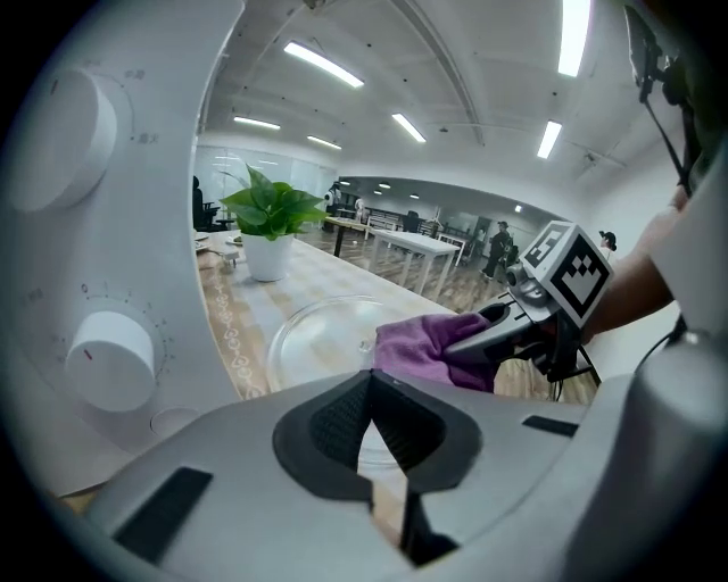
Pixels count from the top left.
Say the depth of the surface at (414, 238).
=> approx. 60.7 inches
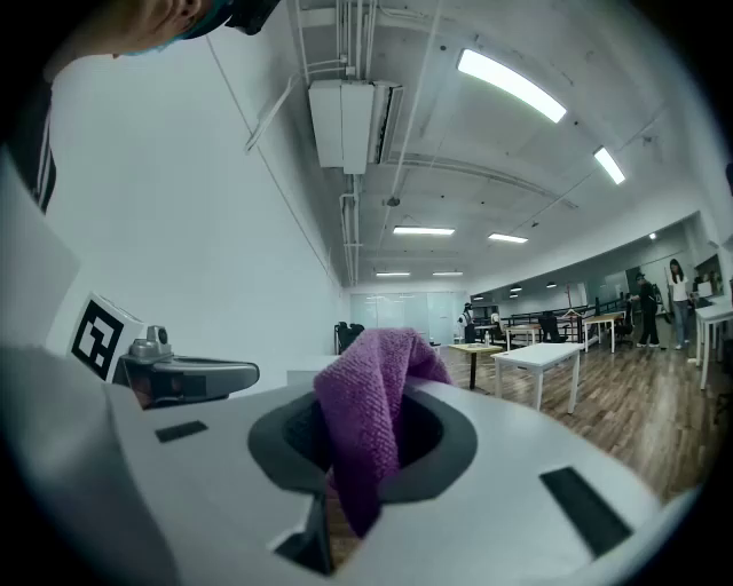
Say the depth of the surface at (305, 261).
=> approx. 73.4 inches
